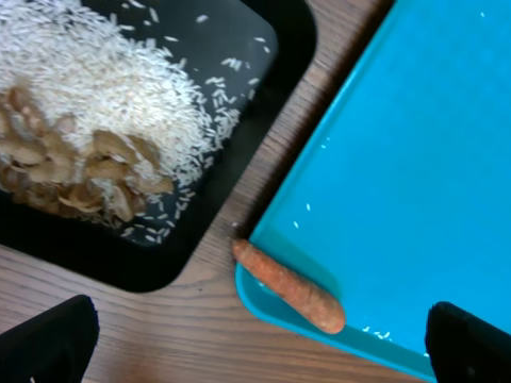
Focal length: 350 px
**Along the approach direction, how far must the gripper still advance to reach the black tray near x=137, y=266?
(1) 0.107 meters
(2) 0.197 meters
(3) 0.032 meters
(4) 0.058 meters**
(1) 0.107 meters

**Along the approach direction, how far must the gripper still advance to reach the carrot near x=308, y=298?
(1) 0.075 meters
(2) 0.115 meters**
(2) 0.115 meters

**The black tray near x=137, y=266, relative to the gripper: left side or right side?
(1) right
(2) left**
(2) left

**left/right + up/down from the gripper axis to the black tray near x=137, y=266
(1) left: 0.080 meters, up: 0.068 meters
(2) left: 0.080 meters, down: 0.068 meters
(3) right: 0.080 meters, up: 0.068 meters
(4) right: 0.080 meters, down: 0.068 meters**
(2) left: 0.080 meters, down: 0.068 meters

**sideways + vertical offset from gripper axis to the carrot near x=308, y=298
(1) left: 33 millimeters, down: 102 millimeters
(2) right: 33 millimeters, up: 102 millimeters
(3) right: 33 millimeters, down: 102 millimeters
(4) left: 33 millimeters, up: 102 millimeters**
(3) right: 33 millimeters, down: 102 millimeters

